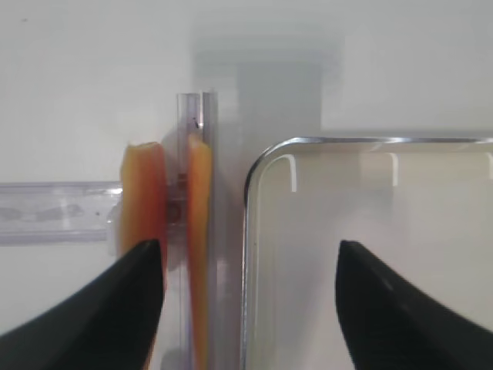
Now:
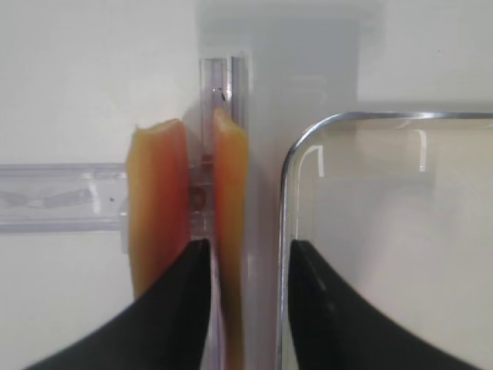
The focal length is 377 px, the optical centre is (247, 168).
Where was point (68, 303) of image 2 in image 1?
hidden
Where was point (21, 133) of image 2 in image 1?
[19, 155]
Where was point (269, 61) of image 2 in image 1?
[234, 96]
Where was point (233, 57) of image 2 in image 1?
[204, 92]
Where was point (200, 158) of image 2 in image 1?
[176, 176]
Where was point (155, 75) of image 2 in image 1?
[139, 106]
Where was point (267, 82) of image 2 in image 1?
[233, 113]
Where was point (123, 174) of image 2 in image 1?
[109, 190]
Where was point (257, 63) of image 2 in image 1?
[225, 97]
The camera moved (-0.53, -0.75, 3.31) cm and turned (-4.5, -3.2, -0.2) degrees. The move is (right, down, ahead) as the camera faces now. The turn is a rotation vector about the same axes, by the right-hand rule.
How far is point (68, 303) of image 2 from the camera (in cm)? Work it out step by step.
Same point in image 1: hidden, so can't triangulate
Depth ≈ 20.4 cm
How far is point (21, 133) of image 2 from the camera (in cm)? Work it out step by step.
Same point in image 1: (19, 155)
Lens distortion: small
Corrected for the turn = (19, 155) rotated by (4.5, 3.2, 0.2) degrees = (46, 125)
Shift in x = 46 − 21 = 25 px
Pixels from centre = 46 − 247 = -201 px
Depth = (focal length × move right − pixels from centre × move ahead) ÷ shift = (377 × (-0.53) − (-201) × 3.31) ÷ 25 = (-199.81 − (-665.31)) ÷ 25 = 465.5 ÷ 25 = 18.6 cm
